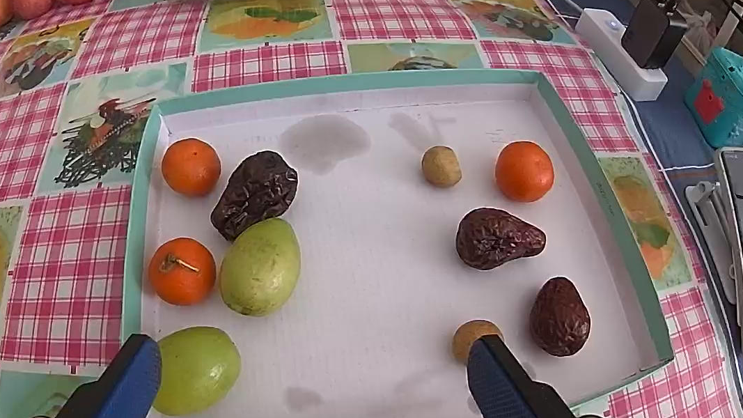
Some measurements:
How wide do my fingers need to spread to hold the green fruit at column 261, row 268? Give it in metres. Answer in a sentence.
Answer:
The estimated width of the green fruit at column 261, row 268 is 0.037 m.
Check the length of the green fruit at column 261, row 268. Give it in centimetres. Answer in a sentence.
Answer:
The span of the green fruit at column 261, row 268 along its longest direction is 5.3 cm.
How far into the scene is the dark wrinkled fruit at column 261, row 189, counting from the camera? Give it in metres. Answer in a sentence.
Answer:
Measured from the camera, the dark wrinkled fruit at column 261, row 189 is 0.233 m away.
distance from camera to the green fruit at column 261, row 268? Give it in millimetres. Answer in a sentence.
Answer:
The camera is separated from the green fruit at column 261, row 268 by 200 mm.
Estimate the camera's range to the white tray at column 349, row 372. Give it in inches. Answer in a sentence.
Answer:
The z-distance from the camera to the white tray at column 349, row 372 is 8.2 in.
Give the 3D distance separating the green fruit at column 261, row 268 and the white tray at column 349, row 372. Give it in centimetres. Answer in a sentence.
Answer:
A straight line from the green fruit at column 261, row 268 to the white tray at column 349, row 372 would be 7.0 cm long.
